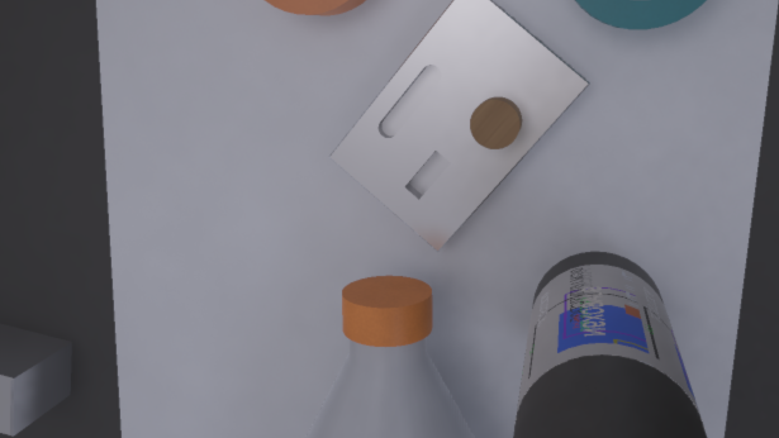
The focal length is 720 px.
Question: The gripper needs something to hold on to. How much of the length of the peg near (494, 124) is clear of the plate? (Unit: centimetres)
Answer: 1.1

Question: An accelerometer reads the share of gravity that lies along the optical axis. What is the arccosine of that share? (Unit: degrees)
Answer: 21

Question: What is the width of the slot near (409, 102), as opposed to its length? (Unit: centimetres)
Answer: 0.7

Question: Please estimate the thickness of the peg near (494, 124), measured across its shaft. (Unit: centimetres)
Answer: 1.6

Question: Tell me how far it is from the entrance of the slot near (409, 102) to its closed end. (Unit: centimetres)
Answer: 0.5

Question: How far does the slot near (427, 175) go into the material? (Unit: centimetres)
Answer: 0.7

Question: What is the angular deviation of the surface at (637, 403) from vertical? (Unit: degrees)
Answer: 19

